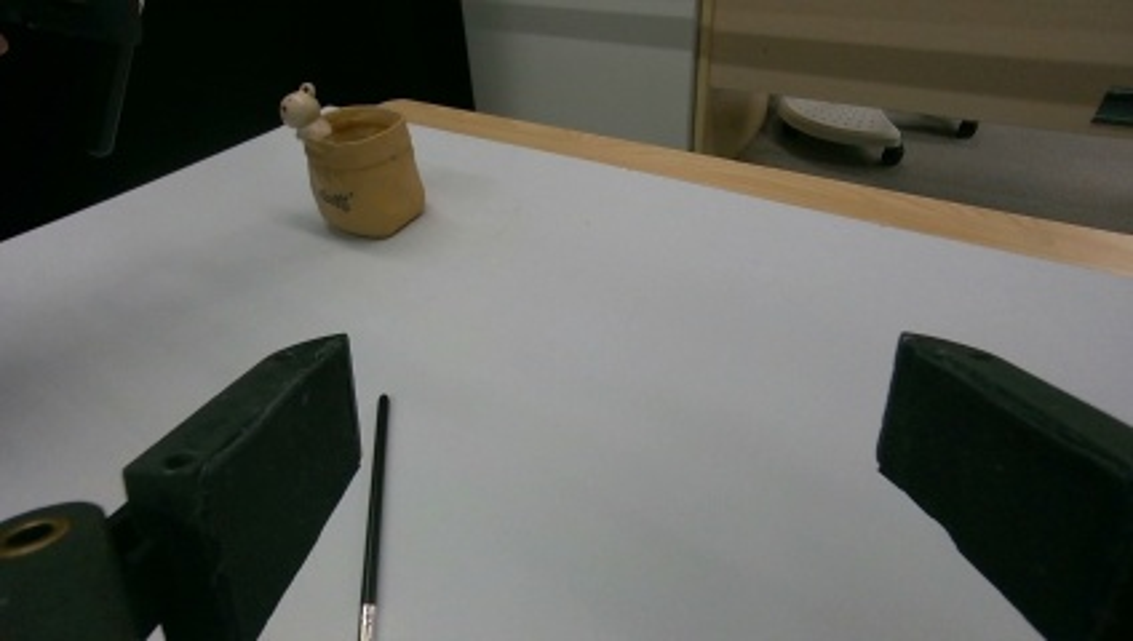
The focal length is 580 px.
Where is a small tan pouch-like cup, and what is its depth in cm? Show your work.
Pixel: (367, 188)
Opposite edges: (345, 107), (380, 236)
Size in the image = sqrt((380 - 345)^2 + (236 - 107)^2) = 134 px
True size: about 10.3 cm
Distance = focal length * true size / size in the image = 580 * 10.3 / 134 = 44.6 cm
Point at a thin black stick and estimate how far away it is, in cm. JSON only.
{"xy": [375, 474], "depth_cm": 26.7}
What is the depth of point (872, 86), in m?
1.290
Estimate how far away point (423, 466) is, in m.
0.272
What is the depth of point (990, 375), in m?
0.076
